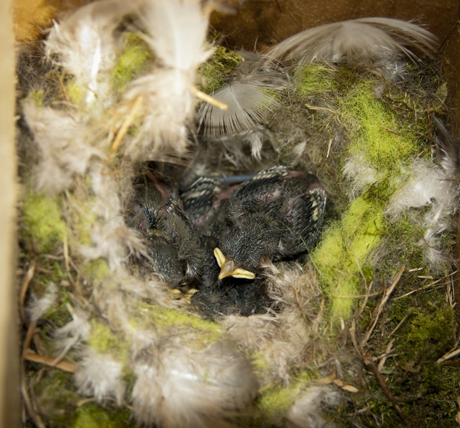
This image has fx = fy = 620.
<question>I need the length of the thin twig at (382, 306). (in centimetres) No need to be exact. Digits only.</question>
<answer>3</answer>
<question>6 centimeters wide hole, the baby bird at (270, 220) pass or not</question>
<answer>yes</answer>
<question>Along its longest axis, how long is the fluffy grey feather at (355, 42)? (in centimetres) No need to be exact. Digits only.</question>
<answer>5</answer>
